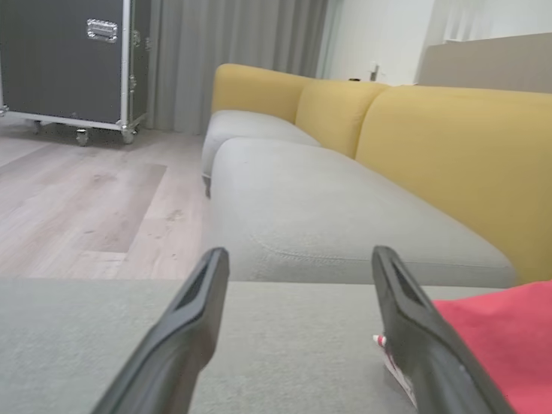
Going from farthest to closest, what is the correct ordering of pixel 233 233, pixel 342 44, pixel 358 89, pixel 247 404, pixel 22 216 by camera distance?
pixel 342 44
pixel 358 89
pixel 22 216
pixel 233 233
pixel 247 404

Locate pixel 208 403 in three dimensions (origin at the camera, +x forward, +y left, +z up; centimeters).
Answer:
(22.5, 4.3, -12.4)

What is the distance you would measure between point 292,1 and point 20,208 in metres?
2.836

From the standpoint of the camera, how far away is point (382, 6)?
2235 mm

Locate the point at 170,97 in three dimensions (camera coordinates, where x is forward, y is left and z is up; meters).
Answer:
(3.351, 0.930, 0.964)

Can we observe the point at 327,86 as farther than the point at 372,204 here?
Yes

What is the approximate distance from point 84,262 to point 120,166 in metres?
1.103

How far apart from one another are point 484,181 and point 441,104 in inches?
14.15

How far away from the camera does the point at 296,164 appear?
108.3 centimetres

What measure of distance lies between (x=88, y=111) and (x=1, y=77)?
0.471 meters

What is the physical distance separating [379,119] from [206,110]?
2272 millimetres

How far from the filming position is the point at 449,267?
0.633 meters

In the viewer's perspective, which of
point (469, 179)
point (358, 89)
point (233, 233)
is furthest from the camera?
point (358, 89)

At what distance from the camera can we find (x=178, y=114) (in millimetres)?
3406

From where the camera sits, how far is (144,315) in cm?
31.4

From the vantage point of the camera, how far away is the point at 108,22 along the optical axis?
216.4 centimetres

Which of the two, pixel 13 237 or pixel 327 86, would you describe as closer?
pixel 13 237

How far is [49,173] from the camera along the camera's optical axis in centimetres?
178.3

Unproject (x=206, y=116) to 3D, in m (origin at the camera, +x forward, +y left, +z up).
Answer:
(3.440, 0.633, 0.825)

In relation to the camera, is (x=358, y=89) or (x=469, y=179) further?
(x=358, y=89)

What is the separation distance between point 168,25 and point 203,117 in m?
0.780

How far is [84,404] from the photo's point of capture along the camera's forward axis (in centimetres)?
21.4

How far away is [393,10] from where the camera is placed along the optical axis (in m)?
2.092
